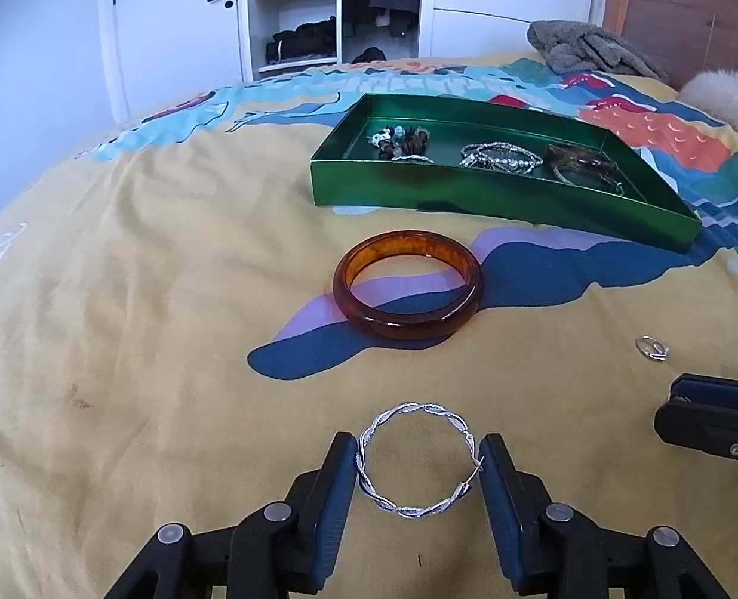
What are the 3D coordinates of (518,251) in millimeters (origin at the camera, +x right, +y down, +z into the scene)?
(86, -30, 201)

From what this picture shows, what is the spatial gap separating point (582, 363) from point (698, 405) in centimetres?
6.0

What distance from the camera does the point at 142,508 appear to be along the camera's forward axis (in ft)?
0.362

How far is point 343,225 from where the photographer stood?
0.767 ft

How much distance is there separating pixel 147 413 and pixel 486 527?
0.152 meters

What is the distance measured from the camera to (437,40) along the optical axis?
1230 mm

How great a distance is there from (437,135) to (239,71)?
1.983 m

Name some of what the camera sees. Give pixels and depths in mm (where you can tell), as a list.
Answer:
- twisted silver hoop (417, 509)
- amber bangle (407, 289)
- wooden headboard (709, 23)
- green tray (470, 202): 235 mm
- open wardrobe (338, 5)

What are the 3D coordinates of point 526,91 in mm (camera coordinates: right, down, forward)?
(293, -427, 601)

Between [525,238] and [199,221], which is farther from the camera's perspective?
[199,221]

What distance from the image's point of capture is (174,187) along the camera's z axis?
0.305 meters

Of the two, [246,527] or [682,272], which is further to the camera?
[682,272]

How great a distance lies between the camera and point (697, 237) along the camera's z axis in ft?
0.723

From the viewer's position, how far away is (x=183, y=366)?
162 millimetres

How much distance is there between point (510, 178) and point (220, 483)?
23.0 cm

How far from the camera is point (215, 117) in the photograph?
0.500 meters

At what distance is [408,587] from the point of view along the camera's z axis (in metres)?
0.090

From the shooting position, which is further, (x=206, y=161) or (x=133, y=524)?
(x=206, y=161)
